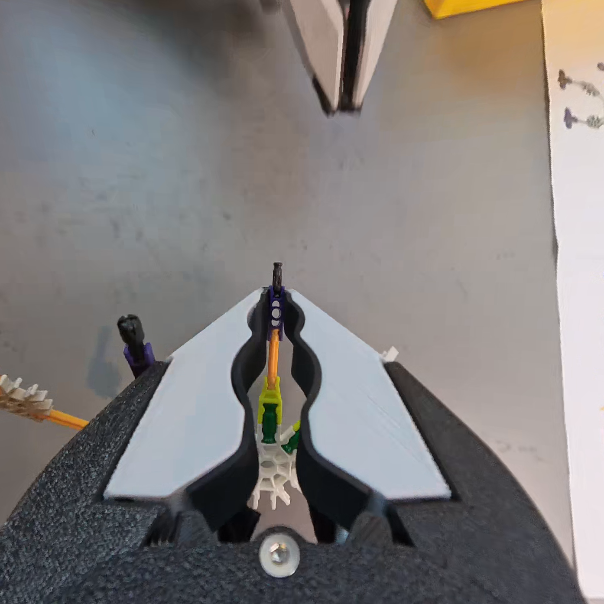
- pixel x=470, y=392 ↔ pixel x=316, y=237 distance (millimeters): 118
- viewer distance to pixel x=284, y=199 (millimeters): 199
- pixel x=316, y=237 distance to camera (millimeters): 197
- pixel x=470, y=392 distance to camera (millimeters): 191
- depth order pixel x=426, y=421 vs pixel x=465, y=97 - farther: pixel x=465, y=97
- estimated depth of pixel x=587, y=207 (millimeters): 243
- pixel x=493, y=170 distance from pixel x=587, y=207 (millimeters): 67
